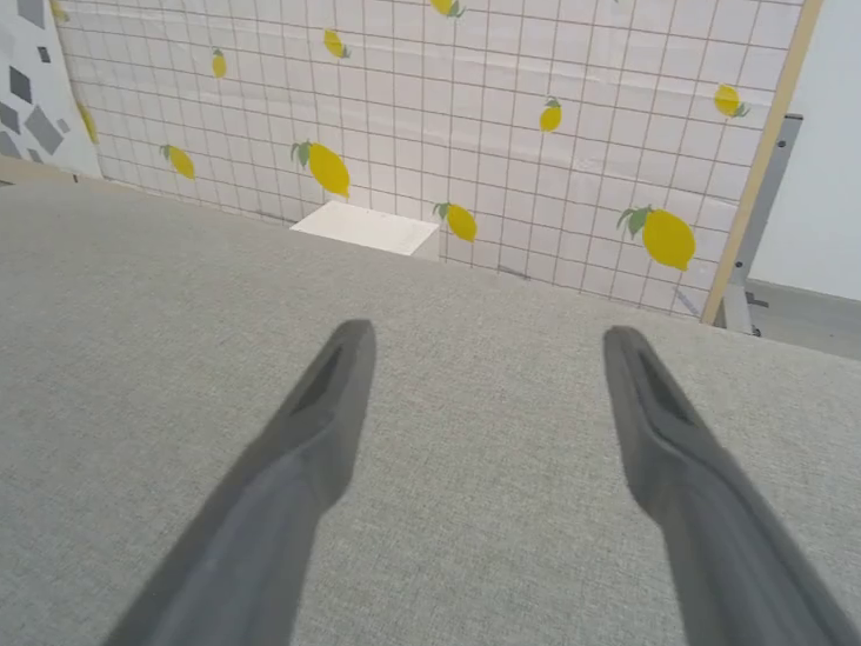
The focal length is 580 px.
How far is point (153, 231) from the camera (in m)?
0.466
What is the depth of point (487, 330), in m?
0.376
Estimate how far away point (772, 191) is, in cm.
94.8
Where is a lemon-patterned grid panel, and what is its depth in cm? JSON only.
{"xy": [445, 41], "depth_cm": 85.5}
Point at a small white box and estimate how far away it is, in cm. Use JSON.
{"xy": [369, 225], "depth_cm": 100.6}
